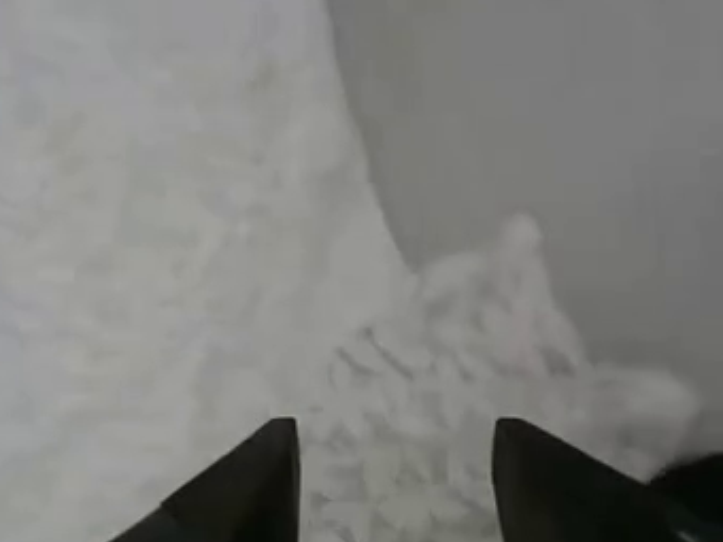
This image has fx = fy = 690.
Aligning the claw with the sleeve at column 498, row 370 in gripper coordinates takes 7 cm to the right and 7 cm down.
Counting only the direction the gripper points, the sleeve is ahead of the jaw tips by 19 cm.
